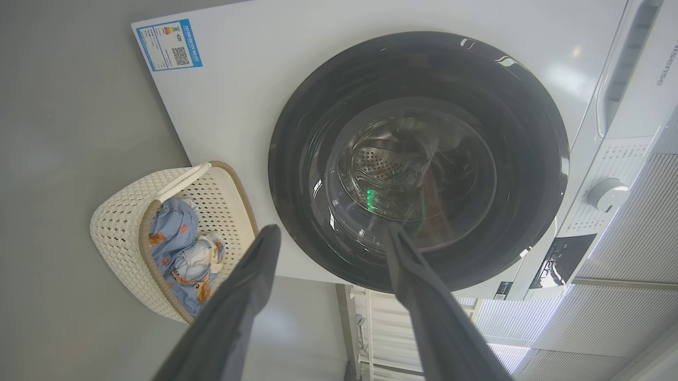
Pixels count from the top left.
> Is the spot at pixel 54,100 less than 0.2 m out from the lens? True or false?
False.
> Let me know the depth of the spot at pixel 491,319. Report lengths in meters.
1.782
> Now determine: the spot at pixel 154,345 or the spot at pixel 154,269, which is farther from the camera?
spot at pixel 154,345
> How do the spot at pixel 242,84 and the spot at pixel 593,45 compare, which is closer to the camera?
spot at pixel 593,45
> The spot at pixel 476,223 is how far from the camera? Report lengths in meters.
0.459
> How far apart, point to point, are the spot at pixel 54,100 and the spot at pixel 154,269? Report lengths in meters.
0.266
